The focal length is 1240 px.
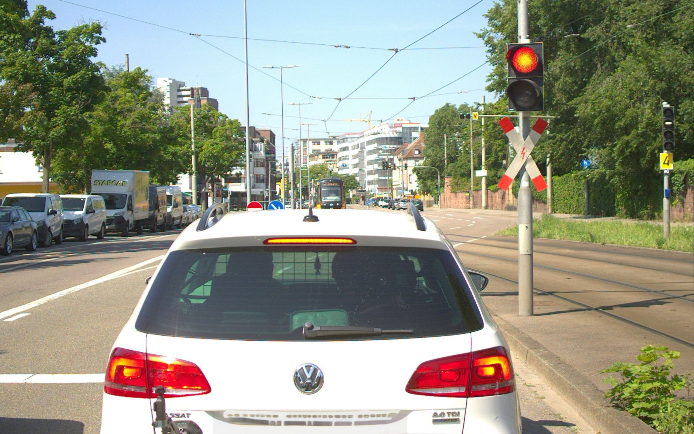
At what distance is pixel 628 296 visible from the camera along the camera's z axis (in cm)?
1638

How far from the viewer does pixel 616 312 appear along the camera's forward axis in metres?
14.4

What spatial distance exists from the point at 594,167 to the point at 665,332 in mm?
56972

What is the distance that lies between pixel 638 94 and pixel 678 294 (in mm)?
36567

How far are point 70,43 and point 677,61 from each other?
2675 centimetres

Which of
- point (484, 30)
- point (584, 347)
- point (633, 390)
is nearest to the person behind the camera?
point (633, 390)

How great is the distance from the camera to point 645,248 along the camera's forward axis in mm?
30110

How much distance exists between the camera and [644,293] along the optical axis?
55.7 feet

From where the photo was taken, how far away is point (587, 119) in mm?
60866

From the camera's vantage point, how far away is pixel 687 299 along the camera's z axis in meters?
16.0

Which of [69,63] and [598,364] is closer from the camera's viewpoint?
[598,364]

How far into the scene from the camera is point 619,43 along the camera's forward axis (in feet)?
181

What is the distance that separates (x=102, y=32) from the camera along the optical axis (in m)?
55.9

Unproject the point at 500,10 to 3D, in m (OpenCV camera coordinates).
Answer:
(7.49, -9.63, 59.55)

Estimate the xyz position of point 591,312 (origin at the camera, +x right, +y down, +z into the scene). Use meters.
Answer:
(2.88, 1.16, 14.49)

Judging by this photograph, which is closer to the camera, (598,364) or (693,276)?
(598,364)

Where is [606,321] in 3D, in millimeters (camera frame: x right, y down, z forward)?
(2824, 1164, 13359)

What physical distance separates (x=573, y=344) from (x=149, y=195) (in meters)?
50.6

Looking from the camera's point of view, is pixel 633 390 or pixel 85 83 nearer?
pixel 633 390

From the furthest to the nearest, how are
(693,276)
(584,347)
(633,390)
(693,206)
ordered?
(693,206)
(693,276)
(584,347)
(633,390)

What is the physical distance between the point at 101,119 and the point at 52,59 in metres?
4.08

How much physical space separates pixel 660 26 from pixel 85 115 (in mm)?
25373

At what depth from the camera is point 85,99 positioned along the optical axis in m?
55.3
